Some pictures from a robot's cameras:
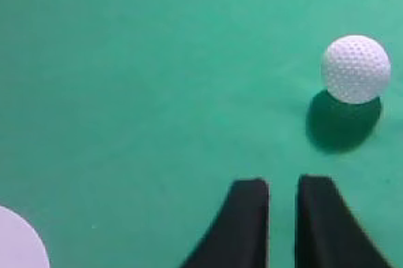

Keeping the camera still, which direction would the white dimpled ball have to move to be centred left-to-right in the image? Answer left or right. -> Left.
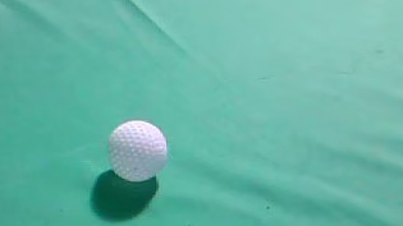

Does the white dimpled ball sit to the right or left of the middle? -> Left.
